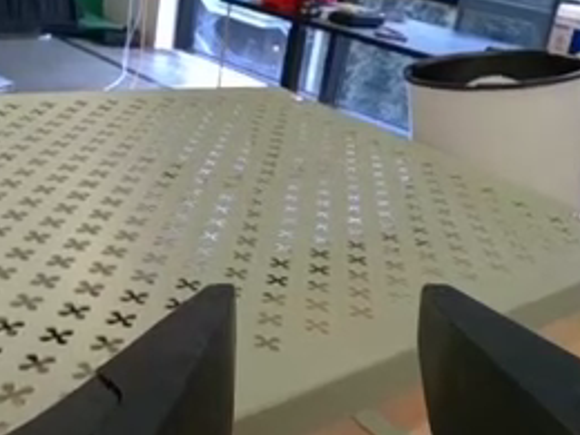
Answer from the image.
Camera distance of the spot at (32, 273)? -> Approximately 17.9 cm
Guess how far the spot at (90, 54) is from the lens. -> Approximately 445.0 cm
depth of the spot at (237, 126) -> Approximately 33.7 cm
